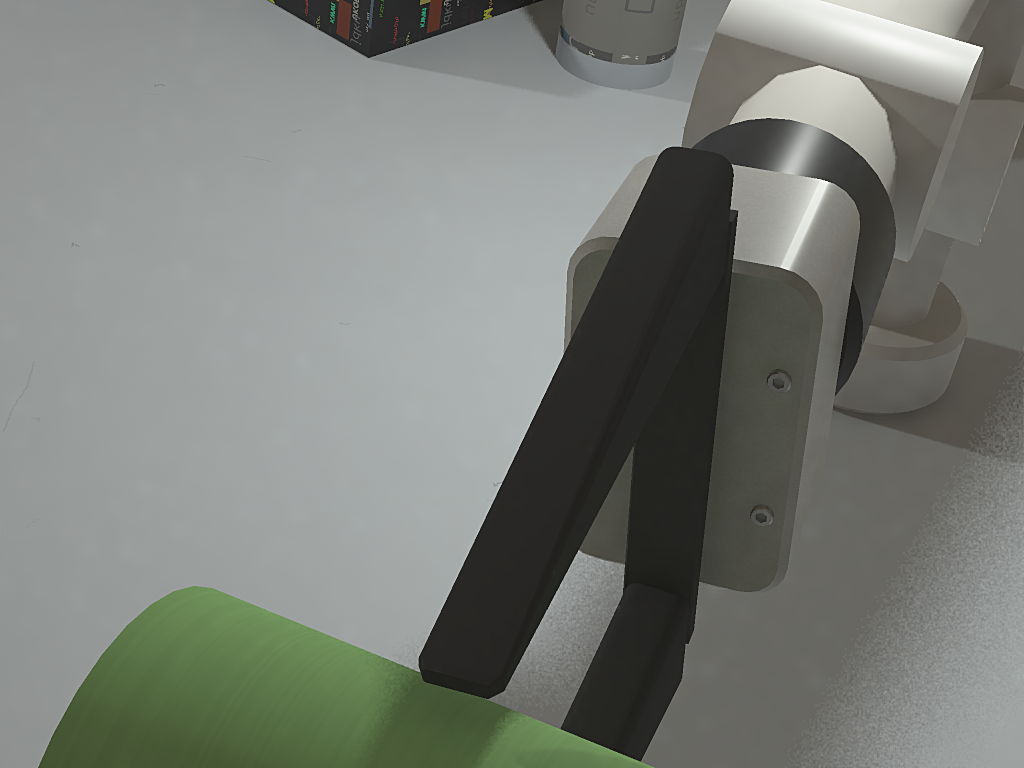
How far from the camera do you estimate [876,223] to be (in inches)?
15.75

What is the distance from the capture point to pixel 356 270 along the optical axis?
0.738 metres

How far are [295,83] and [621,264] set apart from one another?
612mm

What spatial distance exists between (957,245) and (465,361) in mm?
281

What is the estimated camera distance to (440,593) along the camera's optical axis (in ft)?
1.913

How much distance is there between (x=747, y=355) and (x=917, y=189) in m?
0.140

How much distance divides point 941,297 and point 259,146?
13.05 inches

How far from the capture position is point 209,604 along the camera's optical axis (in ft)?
0.819

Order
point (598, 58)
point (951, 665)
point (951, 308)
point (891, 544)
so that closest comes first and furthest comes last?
point (951, 665)
point (891, 544)
point (951, 308)
point (598, 58)

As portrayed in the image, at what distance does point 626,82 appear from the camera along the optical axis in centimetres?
91.3

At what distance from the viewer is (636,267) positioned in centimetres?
28.7

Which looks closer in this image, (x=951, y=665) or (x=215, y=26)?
(x=951, y=665)

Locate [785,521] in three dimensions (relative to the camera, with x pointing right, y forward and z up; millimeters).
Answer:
(58, 355, -29)

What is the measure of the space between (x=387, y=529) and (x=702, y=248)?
1.078 ft

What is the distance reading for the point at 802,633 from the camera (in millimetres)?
592

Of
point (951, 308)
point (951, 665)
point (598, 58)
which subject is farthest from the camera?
point (598, 58)

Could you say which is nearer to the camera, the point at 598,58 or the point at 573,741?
the point at 573,741

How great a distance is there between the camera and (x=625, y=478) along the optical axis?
0.363m

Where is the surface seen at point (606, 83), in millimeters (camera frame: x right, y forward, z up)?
(52, 914, 165)

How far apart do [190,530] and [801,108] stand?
0.276m

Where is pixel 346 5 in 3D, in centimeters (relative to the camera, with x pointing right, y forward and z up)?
(-8.9, 89.9, 20.4)

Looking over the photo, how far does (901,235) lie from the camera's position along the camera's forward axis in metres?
0.464

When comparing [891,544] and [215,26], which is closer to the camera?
[891,544]
